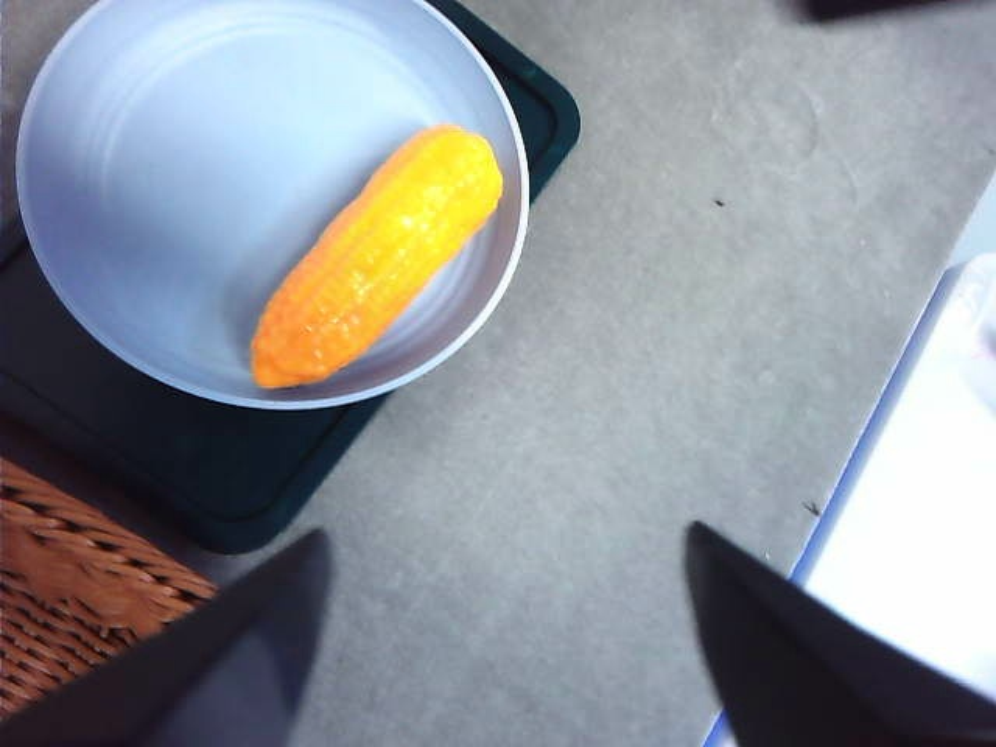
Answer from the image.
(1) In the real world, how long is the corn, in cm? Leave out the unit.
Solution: 13.5
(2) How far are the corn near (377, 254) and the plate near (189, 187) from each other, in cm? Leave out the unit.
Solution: 10.1
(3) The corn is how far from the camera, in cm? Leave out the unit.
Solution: 27.1
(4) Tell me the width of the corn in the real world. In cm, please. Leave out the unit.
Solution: 4.3
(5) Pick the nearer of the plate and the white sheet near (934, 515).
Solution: plate
